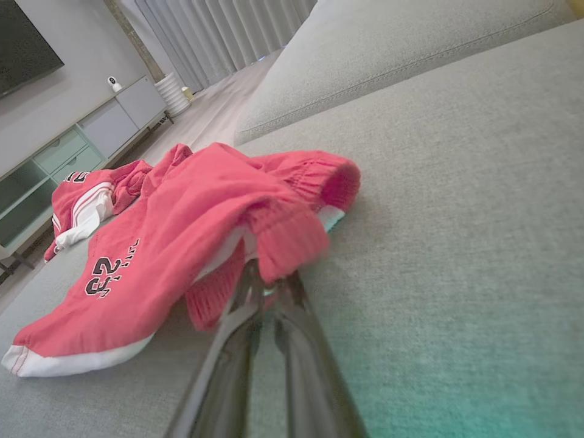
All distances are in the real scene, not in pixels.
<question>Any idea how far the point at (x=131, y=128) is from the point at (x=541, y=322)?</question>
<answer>296.9 centimetres.</answer>
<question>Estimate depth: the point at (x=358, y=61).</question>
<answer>50.6 centimetres.</answer>
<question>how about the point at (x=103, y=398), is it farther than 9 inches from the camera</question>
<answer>No.</answer>
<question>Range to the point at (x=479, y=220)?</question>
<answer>13.6 centimetres.</answer>
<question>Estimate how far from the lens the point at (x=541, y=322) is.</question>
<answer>9.9 centimetres.</answer>
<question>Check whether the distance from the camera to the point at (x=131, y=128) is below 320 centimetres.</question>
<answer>Yes.</answer>
